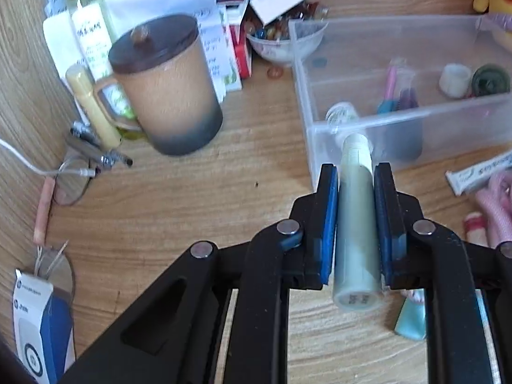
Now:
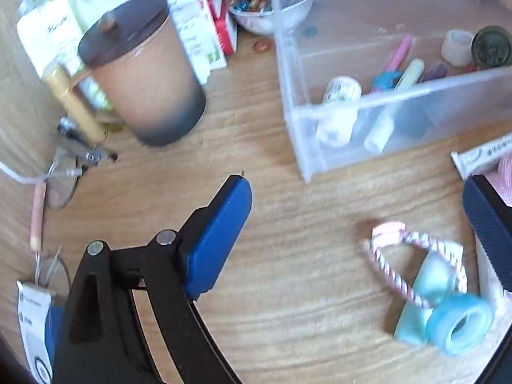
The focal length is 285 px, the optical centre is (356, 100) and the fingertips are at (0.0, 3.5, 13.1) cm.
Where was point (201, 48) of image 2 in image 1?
[219, 69]
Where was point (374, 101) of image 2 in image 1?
[378, 121]
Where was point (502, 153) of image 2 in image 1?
[492, 172]
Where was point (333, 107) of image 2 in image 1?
[346, 124]
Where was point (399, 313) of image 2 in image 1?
[399, 310]
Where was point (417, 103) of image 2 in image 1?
[416, 125]
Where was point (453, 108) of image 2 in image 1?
[448, 131]
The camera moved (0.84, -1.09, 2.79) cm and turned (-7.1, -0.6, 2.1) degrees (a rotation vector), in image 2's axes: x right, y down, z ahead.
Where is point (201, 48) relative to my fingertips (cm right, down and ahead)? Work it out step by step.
In image 1: (219, 69)
Lens distortion: too large to triangulate
Depth ≈ 26.4 cm
Right of the camera ≈ -16.3 cm
Down from the camera ≈ -5.5 cm
From the fingertips = (right, down, depth) - fingertips = (-16.3, -5.5, 26.4) - (0.0, 3.5, 13.1) = (-16.3, -9.0, 13.3) cm
Is that point where the fingertips would close? no
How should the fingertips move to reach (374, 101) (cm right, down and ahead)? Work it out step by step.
In image 1: (378, 121)
Lens distortion: small
Without the rotation = (378, 121) rotated by (7.1, 0.6, -2.1) degrees = (381, 85)
Parallax in y = 85 - 101 = -16 px
Pixels from centre = 85 - 100 = -15 px
Depth = (focal length · move down - pixels from centre · move ahead) / parallax = (285 · (-1.09) - (-15) · 2.79) / (-16) = (-310.65 - (-41.85)) / (-16) = -268.8 / (-16) = 16.8 cm
Right of the camera = (x - centre x) · depth / focal length = (374 - 356) · 16.8 / 285 = 1.1 cm
Down from the camera = (y - centre y) · depth / focal length = (101 - 100) · 16.8 / 285 = 0.1 cm
From the fingertips = (right, down, depth) - fingertips = (1.1, 0.1, 16.8) - (0.0, 3.5, 13.1) = (1.1, -3.4, 3.7) cm
Is that point where the fingertips would close? no
